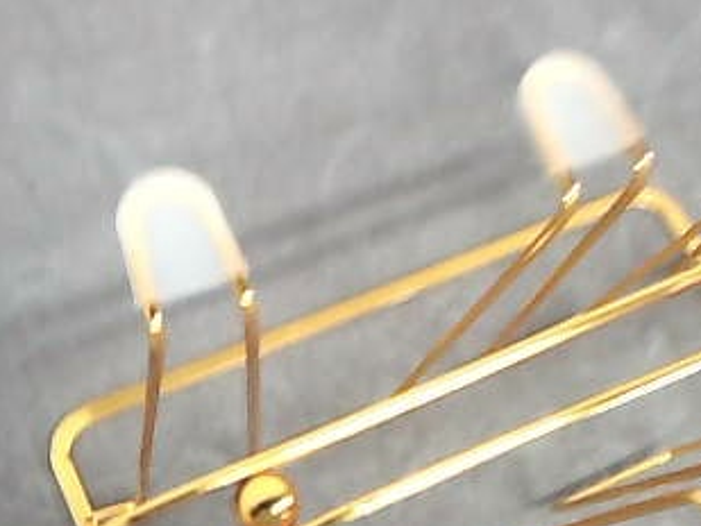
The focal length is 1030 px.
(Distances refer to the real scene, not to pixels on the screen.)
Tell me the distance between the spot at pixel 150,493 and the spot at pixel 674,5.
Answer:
About 27.7 cm.
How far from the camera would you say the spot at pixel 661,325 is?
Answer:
About 36.2 cm.
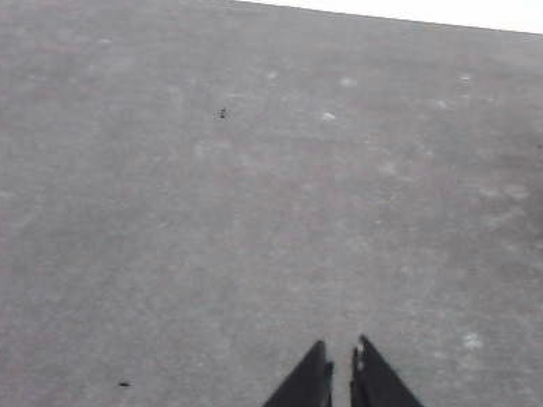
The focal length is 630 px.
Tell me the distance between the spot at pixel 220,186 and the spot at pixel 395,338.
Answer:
About 14.9 cm.
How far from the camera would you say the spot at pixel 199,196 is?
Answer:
About 37.1 cm.
